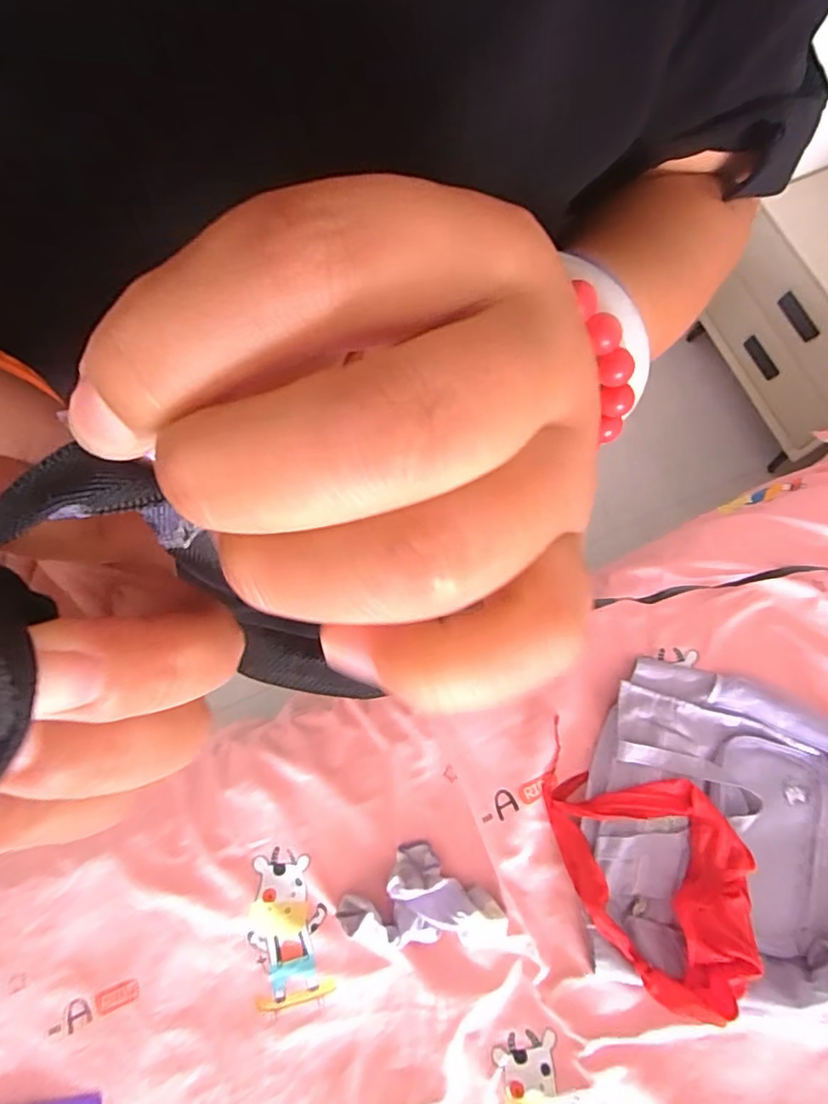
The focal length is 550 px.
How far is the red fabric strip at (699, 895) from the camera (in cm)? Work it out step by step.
Edge pixels: (551, 771), (736, 1017)
True span ≈ 35.6 cm
Span in pixels = √((736 - 551)² + (1017 - 771)²) = 308 px
Distance = focal length · true span / span in pixels = 550 · 35.6 / 308 = 63.6 cm
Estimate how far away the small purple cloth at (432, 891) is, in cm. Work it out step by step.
Edge pixels: (335, 914), (506, 915)
True span ≈ 19.9 cm
Span in pixels = √((506 - 335)² + (915 - 914)²) = 171 px
Distance = focal length · true span / span in pixels = 550 · 19.9 / 171 = 64.0 cm
